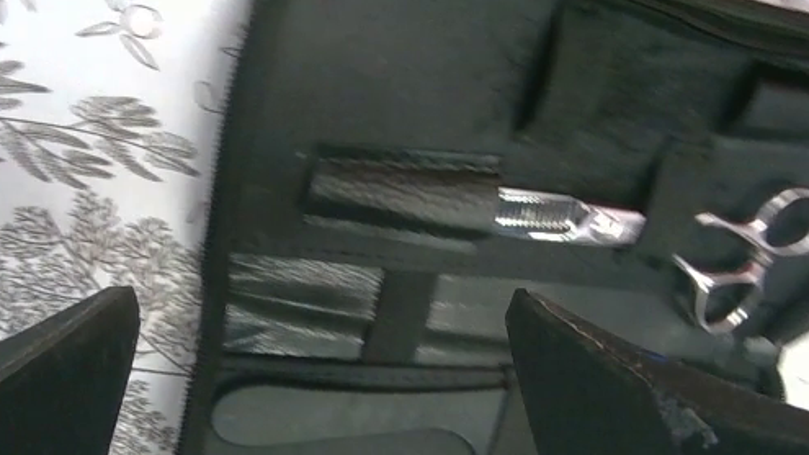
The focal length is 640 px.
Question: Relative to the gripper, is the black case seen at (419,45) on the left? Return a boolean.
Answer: false

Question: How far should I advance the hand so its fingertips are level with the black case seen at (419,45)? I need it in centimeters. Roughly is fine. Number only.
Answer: 6

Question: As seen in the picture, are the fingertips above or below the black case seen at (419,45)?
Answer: below

